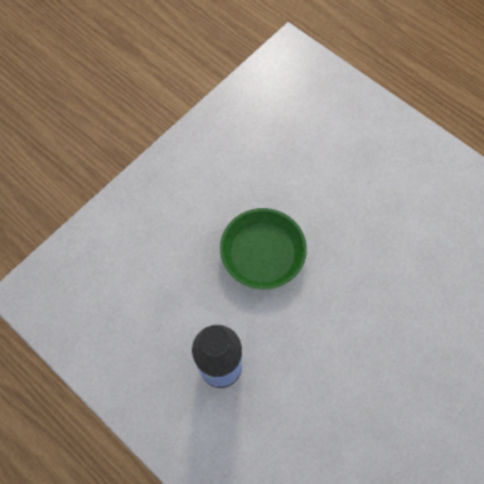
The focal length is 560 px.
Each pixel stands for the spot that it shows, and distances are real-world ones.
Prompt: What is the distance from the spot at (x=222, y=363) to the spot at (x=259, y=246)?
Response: 23 cm

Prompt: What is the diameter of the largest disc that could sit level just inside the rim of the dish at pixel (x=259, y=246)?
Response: 11 cm

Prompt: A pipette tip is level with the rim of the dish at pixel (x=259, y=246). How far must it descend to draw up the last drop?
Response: 2 cm

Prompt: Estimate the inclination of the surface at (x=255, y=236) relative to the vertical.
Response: 90°

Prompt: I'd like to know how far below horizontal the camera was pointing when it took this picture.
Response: 69°

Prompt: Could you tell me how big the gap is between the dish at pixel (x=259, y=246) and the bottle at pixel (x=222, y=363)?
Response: 8 cm

